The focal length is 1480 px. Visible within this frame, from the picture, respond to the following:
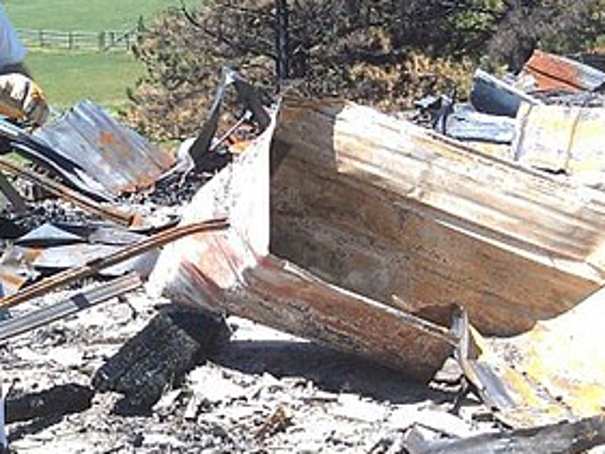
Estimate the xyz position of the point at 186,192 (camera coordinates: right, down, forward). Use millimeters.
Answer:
(-573, -172, 7323)

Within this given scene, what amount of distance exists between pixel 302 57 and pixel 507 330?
51.7 feet

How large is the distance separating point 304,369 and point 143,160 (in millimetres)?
2880

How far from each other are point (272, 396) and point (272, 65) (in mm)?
16395

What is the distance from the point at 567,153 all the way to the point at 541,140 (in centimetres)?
16

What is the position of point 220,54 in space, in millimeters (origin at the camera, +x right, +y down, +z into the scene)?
(-1166, -2456, 20984)

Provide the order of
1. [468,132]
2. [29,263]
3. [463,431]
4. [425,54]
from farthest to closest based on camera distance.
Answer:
[425,54]
[468,132]
[29,263]
[463,431]

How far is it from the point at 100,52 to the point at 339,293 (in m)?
40.3

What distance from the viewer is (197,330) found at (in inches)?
196

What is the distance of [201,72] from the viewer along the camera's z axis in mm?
22196

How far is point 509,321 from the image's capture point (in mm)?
4843

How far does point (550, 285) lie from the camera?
15.7 feet

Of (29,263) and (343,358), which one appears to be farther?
(29,263)

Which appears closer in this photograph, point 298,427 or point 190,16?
point 298,427

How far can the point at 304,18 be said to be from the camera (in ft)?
66.7

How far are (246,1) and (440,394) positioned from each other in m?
16.8

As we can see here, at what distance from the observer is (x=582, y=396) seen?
4369mm

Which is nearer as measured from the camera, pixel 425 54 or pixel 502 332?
pixel 502 332

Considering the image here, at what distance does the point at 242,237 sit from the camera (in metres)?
4.44

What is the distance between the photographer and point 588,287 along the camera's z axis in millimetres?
4713

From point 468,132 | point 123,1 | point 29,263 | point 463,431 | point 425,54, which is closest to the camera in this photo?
point 463,431

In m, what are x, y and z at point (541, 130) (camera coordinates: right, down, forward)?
(1.01, -0.41, 6.22)

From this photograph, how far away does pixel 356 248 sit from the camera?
5.01 m
